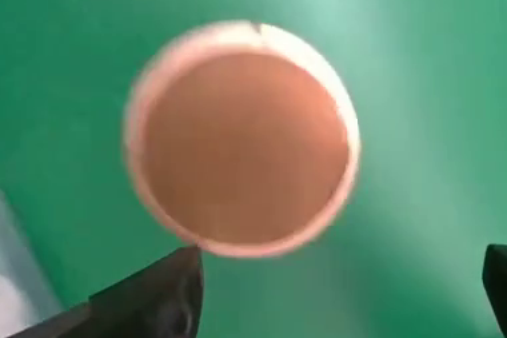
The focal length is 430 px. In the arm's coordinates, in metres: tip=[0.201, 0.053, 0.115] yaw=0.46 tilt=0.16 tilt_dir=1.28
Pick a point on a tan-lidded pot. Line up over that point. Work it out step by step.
Tan-lidded pot: at (243, 136)
Where the gripper would land: (304, 168)
Error right in the image ≈ -0.026 m
Error up in the image ≈ 0.030 m
Image right, in the arm's axes = (cos(yaw), sin(yaw)) = (cos(0.46), sin(0.46)) = (0.896, 0.444)
Image up, in the arm's axes = (-sin(yaw), cos(yaw)) = (-0.444, 0.896)
Move = error right × image right + error up × image up = -0.026 × (0.896, 0.444) + 0.030 × (-0.444, 0.896) = (-0.037, 0.015) m
New position = tip + move = (0.201, 0.053) + (-0.037, 0.015) = (0.164, 0.068) m
Length of the move = √((-0.037)² + 0.015²) = 0.040 m
Lined up already (within 0.02 m)? 0.040 ≥ 0.02, so no
